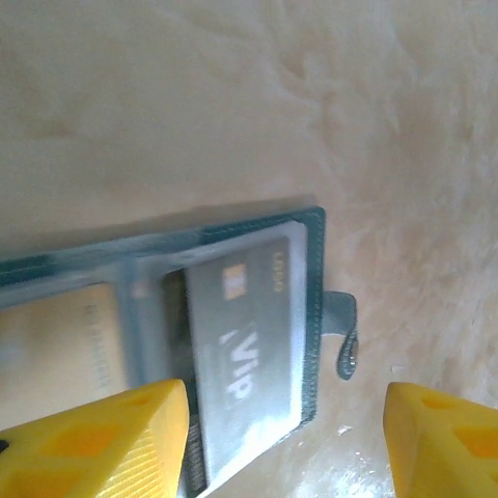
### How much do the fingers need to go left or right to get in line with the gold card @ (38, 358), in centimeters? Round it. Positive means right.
-6

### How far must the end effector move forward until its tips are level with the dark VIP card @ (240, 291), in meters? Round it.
0.05

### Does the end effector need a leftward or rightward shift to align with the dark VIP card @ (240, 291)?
left

